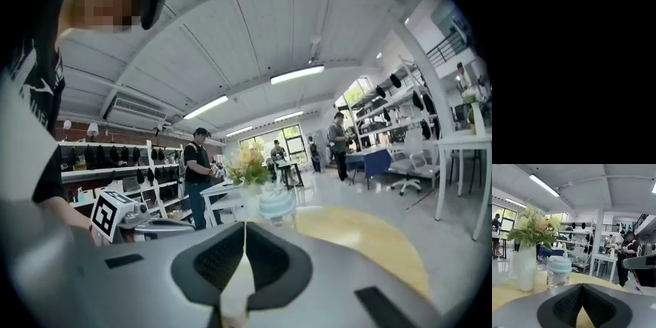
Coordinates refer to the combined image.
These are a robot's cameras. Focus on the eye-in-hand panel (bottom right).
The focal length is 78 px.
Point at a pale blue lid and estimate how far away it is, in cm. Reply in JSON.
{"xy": [559, 265], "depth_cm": 26.1}
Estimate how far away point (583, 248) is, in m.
2.765
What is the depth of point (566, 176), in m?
1.918
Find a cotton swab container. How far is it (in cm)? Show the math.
Location: (556, 279)
Edge pixels: (547, 272), (571, 273)
Span in pixels = √((571 - 547)² + (273 - 272)²) = 24 px
Physical span ≈ 8.6 cm
Depth = focal length · physical span / span in pixels = 78 · 8.6 / 24 = 27.9 cm
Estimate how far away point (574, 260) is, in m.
2.640
